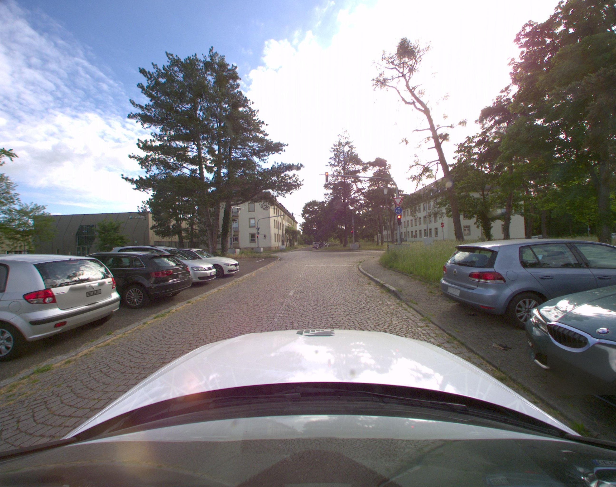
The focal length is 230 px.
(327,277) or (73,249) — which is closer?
(327,277)

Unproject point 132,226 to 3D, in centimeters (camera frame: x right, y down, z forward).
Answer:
(-4187, -361, 5357)

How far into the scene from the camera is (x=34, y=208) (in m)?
31.6

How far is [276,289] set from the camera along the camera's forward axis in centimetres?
777

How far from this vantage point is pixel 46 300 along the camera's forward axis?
11.6ft

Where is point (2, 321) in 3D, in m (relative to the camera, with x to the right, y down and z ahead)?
(-4.80, 1.21, 3.57)

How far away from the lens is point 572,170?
1572 centimetres

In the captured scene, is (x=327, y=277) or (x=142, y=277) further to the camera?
(x=327, y=277)

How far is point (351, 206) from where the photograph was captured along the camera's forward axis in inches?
1677

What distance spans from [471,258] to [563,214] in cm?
1891

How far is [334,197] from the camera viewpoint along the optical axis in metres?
44.4

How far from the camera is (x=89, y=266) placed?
4.76m

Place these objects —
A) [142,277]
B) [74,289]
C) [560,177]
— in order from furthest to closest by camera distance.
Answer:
[560,177], [142,277], [74,289]

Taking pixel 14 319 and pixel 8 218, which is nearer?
pixel 14 319

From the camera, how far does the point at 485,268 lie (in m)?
4.08

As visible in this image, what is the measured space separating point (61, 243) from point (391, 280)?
7682 centimetres

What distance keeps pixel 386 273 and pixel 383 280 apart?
2007mm

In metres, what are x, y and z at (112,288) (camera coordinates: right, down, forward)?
(-3.98, 0.92, 4.58)

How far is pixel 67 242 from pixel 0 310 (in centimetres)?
7376

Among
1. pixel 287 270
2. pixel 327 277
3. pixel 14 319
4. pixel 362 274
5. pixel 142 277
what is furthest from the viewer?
pixel 287 270

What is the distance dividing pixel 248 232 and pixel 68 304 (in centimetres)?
5016

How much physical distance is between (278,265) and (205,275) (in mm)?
8434

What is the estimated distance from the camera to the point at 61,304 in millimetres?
3683
